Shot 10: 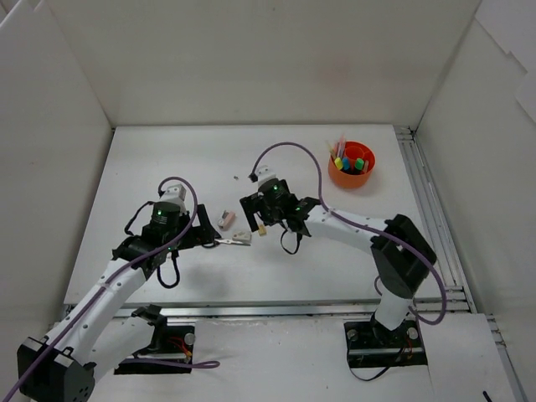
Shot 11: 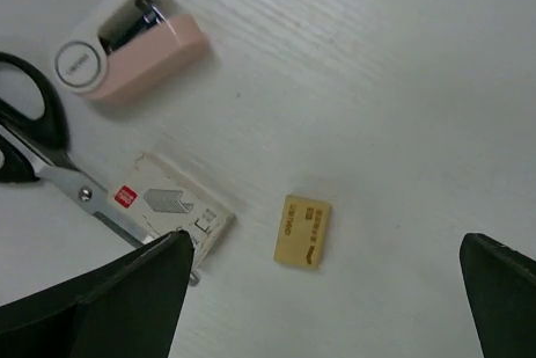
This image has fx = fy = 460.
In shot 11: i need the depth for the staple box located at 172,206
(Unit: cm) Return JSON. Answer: {"answer_cm": 21.5}
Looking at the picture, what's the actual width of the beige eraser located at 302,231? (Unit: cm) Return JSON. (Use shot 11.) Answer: {"answer_cm": 2.1}
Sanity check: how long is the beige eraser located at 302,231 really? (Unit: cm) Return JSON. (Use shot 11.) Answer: {"answer_cm": 3.3}
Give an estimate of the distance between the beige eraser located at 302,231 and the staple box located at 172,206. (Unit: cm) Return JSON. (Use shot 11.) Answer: {"answer_cm": 6.3}
